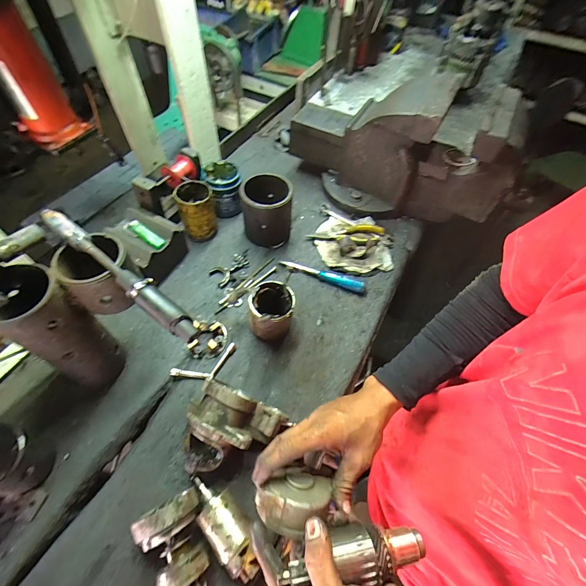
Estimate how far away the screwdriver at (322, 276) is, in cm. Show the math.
Opposite edges: (280, 260), (366, 291)
Physical span across the view ≈ 20.1 cm
Span in the image = √((366 − 280)² + (291 − 260)²) = 91 px
Focal length ≈ 310 px
Depth = focal length × physical span ÷ span in the image = 310 × 20.1 ÷ 91 = 68.5 cm
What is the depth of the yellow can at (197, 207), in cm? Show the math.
Opposite edges: (188, 180), (207, 240)
Physical span across the view ≈ 14.3 cm
Span in the image = √((207 − 188)² + (240 − 180)²) = 63 px
Depth = focal length × physical span ÷ span in the image = 310 × 14.3 ÷ 63 = 70.4 cm
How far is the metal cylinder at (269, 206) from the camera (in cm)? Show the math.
Opposite edges: (266, 173), (266, 248)
Physical span across the view ≈ 17.1 cm
Span in the image = 248 − 173 = 75 px
Depth = focal length × physical span ÷ span in the image = 310 × 17.1 ÷ 75 = 70.7 cm
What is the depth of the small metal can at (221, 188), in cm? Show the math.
Opposite edges: (213, 162), (235, 216)
Physical span across the view ≈ 14.3 cm
Span in the image = √((235 − 213)² + (216 − 162)²) = 58 px
Depth = focal length × physical span ÷ span in the image = 310 × 14.3 ÷ 58 = 76.4 cm
